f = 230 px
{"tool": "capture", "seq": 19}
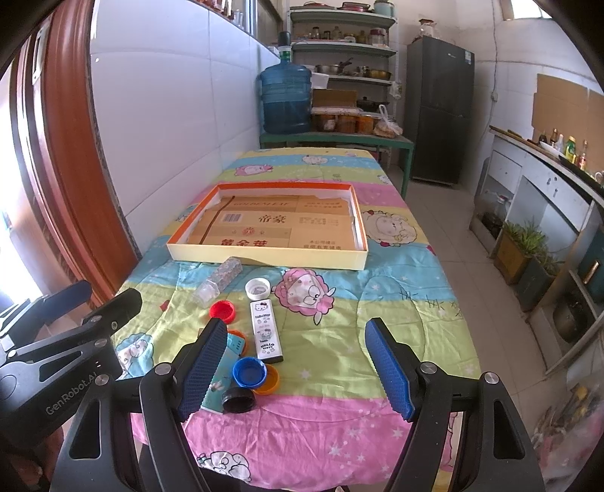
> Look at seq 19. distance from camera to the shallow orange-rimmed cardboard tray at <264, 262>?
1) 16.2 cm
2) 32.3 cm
2) 32.3 cm
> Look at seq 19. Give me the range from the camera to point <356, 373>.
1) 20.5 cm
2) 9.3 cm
1) 20.5 cm
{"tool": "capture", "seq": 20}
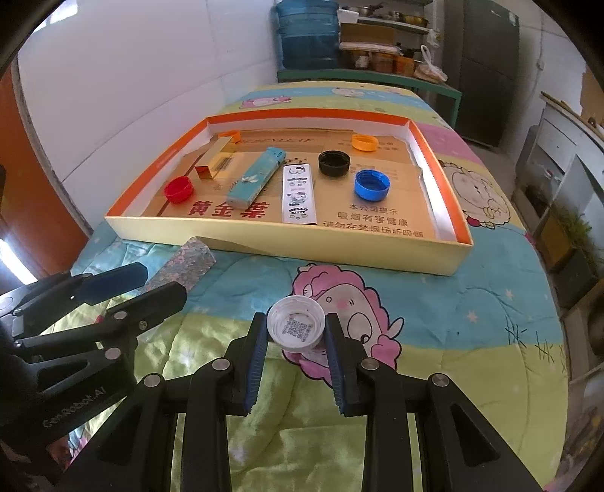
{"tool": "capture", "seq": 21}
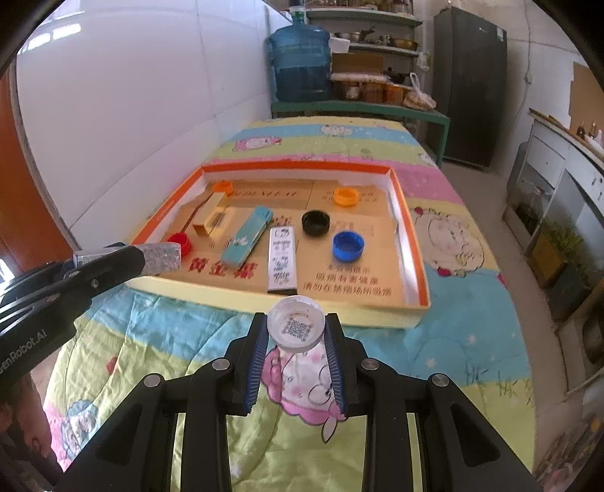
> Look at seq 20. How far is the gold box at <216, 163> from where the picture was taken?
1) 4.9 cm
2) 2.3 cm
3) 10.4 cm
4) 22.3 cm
4) 22.3 cm
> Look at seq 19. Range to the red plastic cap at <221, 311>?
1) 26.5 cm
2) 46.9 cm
1) 26.5 cm
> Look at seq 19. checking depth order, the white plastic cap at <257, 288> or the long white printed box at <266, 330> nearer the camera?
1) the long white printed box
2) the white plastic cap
1) the long white printed box
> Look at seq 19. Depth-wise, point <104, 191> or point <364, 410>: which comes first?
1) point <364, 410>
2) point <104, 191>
1) point <364, 410>
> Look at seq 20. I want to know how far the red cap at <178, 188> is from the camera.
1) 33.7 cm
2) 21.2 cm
2) 21.2 cm
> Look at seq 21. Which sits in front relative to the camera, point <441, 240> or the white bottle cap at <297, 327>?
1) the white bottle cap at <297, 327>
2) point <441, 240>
1) the white bottle cap at <297, 327>
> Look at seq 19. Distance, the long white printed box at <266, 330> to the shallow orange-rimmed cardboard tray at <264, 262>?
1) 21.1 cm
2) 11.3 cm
2) 11.3 cm
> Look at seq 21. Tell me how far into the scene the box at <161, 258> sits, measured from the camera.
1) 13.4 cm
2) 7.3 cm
1) 13.4 cm
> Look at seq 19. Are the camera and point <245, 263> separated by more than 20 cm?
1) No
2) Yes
2) Yes
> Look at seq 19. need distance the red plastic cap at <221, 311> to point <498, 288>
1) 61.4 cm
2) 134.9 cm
2) 134.9 cm
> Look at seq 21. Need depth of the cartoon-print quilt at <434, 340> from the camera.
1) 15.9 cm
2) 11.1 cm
1) 15.9 cm
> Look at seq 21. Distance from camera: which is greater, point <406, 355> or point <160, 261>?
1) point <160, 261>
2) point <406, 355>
2) point <406, 355>
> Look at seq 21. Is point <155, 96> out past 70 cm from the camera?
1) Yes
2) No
2) No
